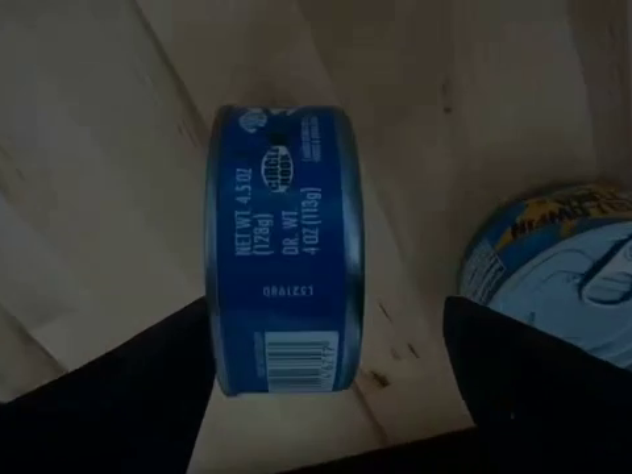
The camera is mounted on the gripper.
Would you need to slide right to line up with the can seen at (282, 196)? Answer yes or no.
No
